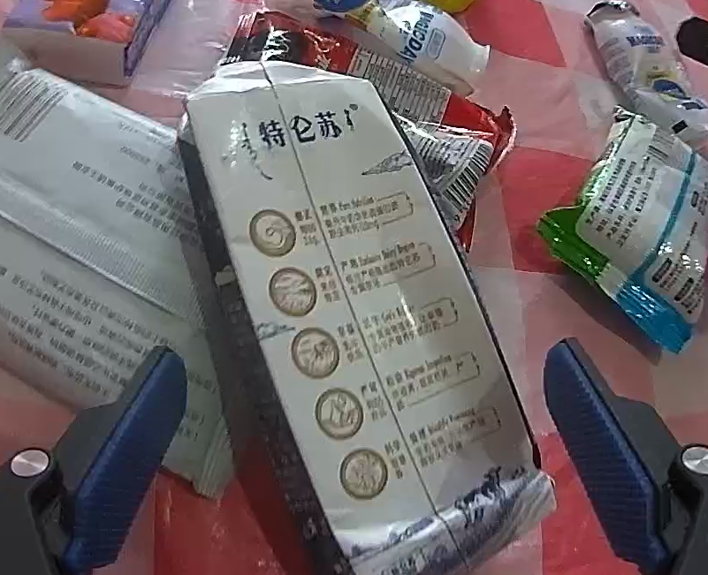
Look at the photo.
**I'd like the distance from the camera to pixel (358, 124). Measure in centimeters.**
13

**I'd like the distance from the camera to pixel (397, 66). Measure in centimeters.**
18

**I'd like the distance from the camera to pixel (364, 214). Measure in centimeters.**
13

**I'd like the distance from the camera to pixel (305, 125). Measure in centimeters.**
13

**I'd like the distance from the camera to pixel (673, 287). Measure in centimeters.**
17

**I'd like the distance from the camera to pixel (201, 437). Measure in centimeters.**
13

